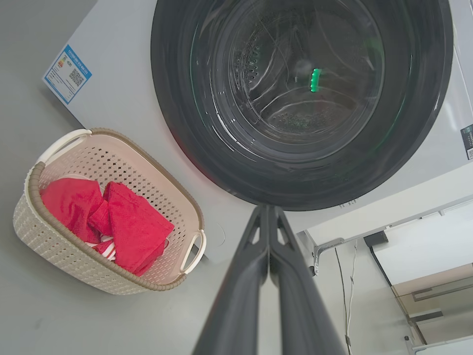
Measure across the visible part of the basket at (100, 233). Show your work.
Actual size ≈ 23.4 cm
Opposite edges: (70, 274), (155, 161)
Size in pixels = √((155 − 70)² + (274 − 161)²) = 141 px
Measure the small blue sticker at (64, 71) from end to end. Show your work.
Actual size ≈ 7.0 cm
Opposite edges: (54, 63), (82, 86)
Size in pixels = √((82 − 54)² + (86 − 63)²) = 36 px
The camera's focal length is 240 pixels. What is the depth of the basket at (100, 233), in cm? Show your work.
Depth = focal length × actual size ÷ size in pixels = 240 × 23.4 ÷ 141 = 39.8 cm
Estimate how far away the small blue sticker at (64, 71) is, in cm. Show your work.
Depth = focal length × actual size ÷ size in pixels = 240 × 7.0 ÷ 36 = 46.7 cm
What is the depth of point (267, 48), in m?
0.421
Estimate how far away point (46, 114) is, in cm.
42.6
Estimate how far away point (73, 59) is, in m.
0.442
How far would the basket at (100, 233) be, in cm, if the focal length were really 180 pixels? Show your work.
Depth = focal length × actual size ÷ size in pixels = 180 × 23.4 ÷ 141 = 29.9 cm
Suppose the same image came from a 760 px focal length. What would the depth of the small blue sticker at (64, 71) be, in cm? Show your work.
Depth = focal length × actual size ÷ size in pixels = 760 × 7.0 ÷ 36 = 147.8 cm
